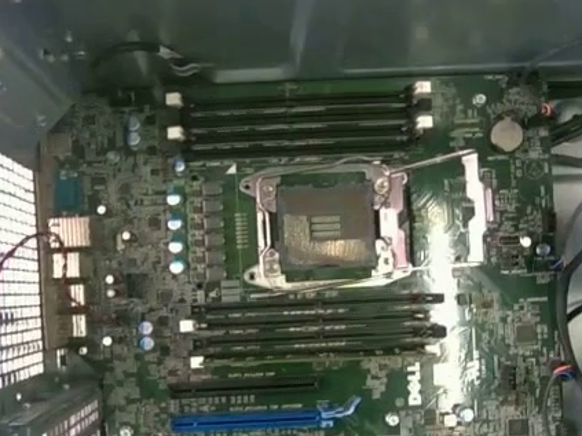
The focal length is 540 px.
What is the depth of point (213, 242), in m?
0.327
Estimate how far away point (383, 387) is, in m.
0.334
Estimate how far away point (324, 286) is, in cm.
33.0
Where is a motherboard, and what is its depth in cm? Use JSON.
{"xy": [308, 264], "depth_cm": 33.2}
